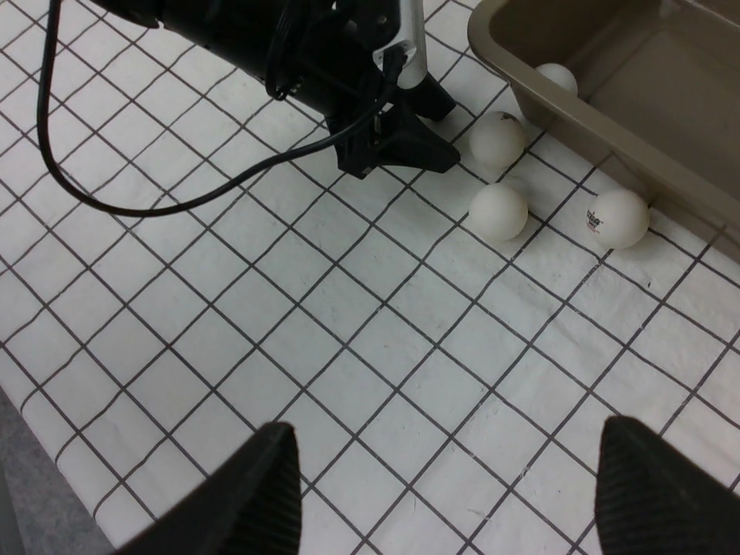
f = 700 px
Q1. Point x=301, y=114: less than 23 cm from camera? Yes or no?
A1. No

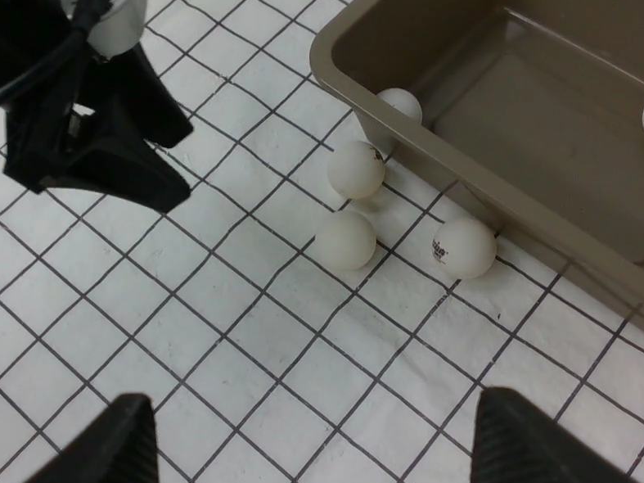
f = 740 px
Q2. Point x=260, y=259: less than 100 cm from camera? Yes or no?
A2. Yes

